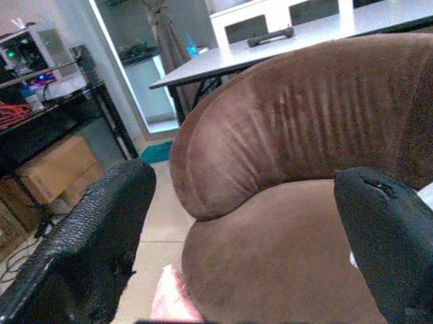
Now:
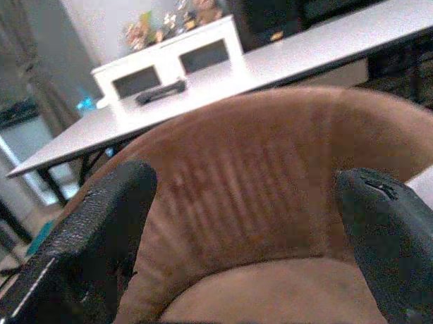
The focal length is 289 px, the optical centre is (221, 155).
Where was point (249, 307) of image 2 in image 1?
[320, 201]
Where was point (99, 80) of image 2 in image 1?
[213, 25]
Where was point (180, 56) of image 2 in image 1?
[290, 7]
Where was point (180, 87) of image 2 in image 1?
[288, 33]
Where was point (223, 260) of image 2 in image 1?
[303, 171]
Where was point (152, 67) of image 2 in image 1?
[262, 16]
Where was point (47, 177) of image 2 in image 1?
[174, 93]
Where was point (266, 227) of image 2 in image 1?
[345, 148]
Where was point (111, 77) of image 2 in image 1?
[224, 23]
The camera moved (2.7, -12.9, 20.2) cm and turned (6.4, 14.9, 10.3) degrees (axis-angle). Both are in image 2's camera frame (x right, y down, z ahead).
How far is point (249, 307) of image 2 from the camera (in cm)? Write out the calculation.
Match in image 1: (320, 201)
Lens distortion: small
With the camera's turn undone = (320, 201) rotated by (-6.4, -14.9, -10.3) degrees = (252, 220)
Shift in y = 220 - 307 = -87 px
Pixels from centre = 220 - 155 = 65 px
Depth = (focal length × move down - pixels from centre × move ahead) / shift = (289 × (-12.9) - 65 × 20.2) / (-87) = (-3728.1 - 1313) / (-87) = -5041.1 / (-87) = 57.9 cm
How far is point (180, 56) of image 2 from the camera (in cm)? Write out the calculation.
Match in image 1: (290, 7)
Lens distortion: small
With the camera's turn undone = (290, 7) rotated by (-6.4, -14.9, -10.3) degrees = (190, 45)
Shift in y = 45 - 56 = -11 px
Pixels from centre = 45 - 155 = -110 px
Depth = (focal length × move down - pixels from centre × move ahead) / shift = (289 × (-12.9) - (-110) × 20.2) / (-11) = (-3728.1 - (-2222)) / (-11) = -1506.1 / (-11) = 136.9 cm
